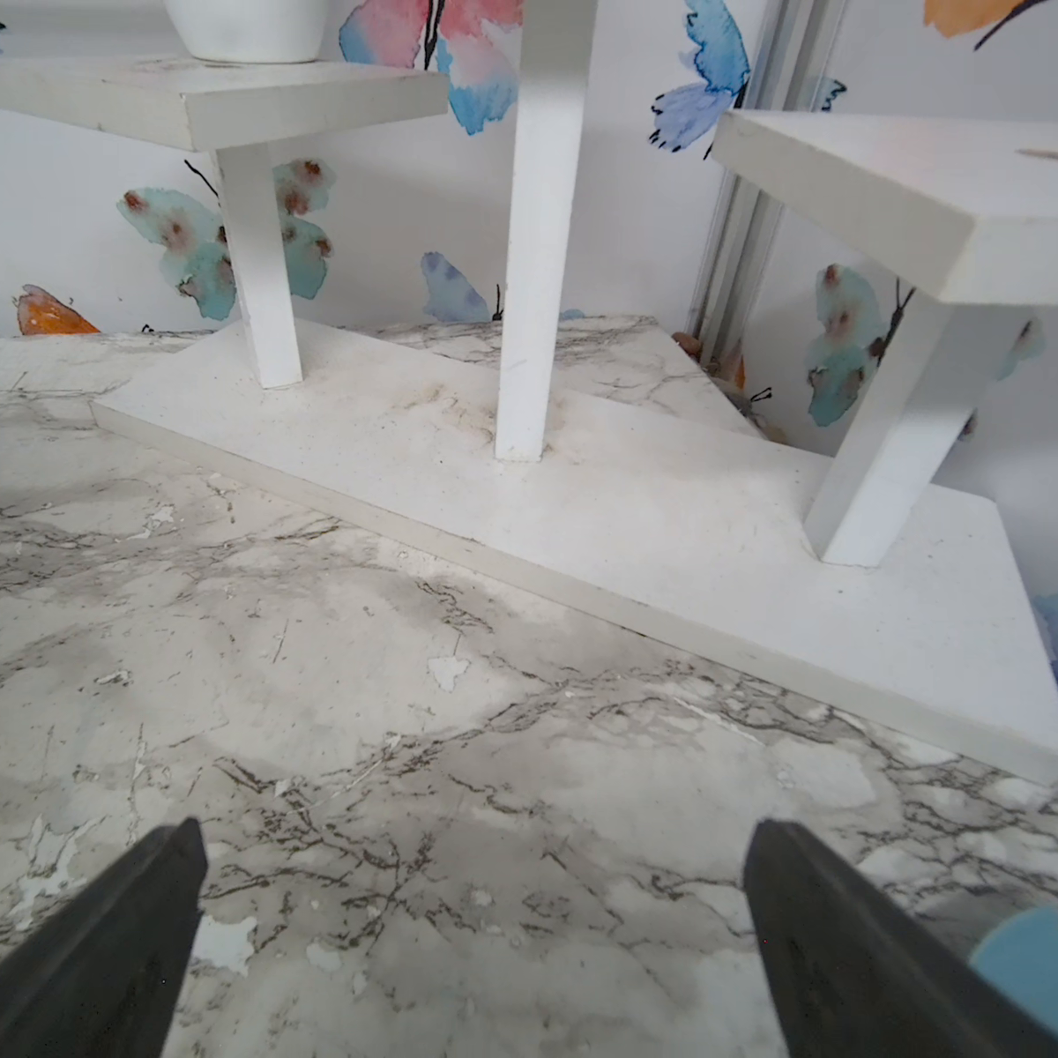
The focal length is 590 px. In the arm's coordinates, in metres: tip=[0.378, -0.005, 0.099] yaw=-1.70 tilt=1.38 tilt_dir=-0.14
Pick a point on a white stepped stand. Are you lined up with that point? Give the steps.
White stepped stand: pixel (618, 514)
Spot straight below the gripper: (452, 1038)
Error right in the picture ≈ 0.076 m
Error up in the picture ≈ 0.183 m
Picture right, in the arm's axes = (cos(yaw), sin(yaw)) = (cos(-1.70), sin(-1.70)) = (-0.129, -0.992)
Picture up, in the arm's axes = (-sin(yaw), cos(yaw)) = (0.992, -0.129)
Move = error right × picture right + error up × picture up = 0.076 × (-0.129, -0.992) + 0.183 × (0.992, -0.129) = (0.172, -0.099) m
Goal = tip + move = (0.378, -0.005) + (0.172, -0.099) = (0.550, -0.104) m
Distance to move = √(0.172² + (-0.099)²) = 0.198 m
Lined up (within 0.02 m)? 0.198 ≥ 0.02, so no
